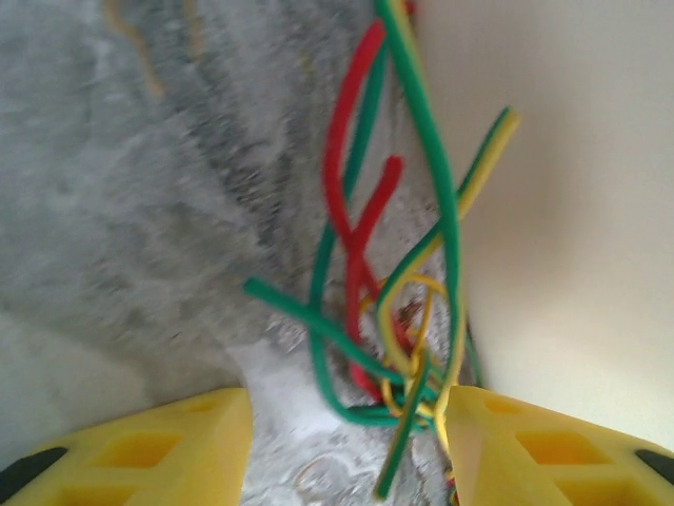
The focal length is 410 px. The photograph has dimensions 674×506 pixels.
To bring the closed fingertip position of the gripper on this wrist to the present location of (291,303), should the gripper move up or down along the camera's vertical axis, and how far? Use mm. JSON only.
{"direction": "up", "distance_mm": 24}

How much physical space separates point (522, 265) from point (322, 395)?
61 mm

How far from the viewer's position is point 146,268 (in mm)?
71

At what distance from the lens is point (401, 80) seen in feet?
0.303

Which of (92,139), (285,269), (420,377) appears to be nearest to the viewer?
(92,139)

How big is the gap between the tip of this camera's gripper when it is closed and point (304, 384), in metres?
0.015

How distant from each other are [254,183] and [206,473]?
5.1 centimetres

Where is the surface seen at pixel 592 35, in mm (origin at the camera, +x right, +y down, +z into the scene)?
(39, -34, 64)

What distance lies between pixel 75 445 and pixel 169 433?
0.046 feet

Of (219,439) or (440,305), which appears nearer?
(219,439)

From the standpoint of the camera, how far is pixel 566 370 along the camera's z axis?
0.111 metres

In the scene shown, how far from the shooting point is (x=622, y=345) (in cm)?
9.0

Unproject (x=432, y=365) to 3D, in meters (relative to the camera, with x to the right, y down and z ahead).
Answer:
(0.027, 0.034, 0.125)

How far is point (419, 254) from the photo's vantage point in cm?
10.2

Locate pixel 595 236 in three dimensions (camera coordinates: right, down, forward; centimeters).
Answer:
(5.0, -0.3, 8.1)

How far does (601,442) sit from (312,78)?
8.1 cm

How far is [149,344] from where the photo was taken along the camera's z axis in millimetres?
75

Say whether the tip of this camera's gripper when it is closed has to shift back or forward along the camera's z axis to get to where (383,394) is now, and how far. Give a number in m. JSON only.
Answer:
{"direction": "forward", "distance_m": 0.027}

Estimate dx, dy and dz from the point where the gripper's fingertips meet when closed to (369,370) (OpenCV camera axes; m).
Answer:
(0.006, -0.003, 0.020)

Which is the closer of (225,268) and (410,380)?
(225,268)

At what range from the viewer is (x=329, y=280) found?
9.8cm

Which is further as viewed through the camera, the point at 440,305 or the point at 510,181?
the point at 440,305

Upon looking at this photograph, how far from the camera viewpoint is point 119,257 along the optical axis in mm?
68

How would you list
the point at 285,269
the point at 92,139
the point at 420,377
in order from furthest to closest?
the point at 420,377 → the point at 285,269 → the point at 92,139

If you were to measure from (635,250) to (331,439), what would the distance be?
0.088 meters

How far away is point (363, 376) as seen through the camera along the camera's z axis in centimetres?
11.4

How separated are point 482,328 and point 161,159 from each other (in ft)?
0.356
